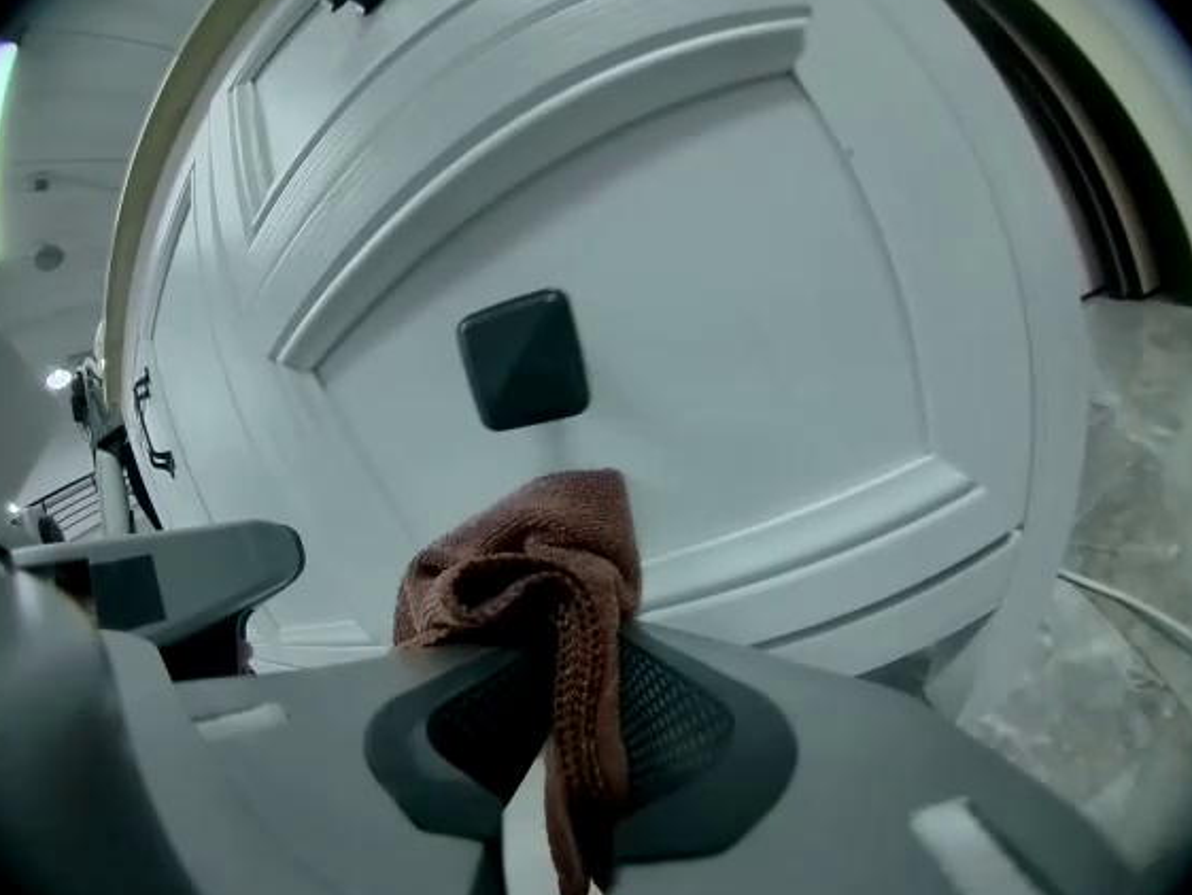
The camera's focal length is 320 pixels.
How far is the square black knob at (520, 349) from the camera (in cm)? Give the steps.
Real span ~ 3.1 cm
Edge pixels: (508, 299), (539, 423)
Apparent span = sqrt((539 - 508)**2 + (423 - 299)**2) = 128 px
Depth = focal length * real span / apparent span = 320 * 3.1 / 128 = 7.8 cm
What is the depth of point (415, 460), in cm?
11.3
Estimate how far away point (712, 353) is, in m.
0.082
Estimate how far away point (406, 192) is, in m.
0.072
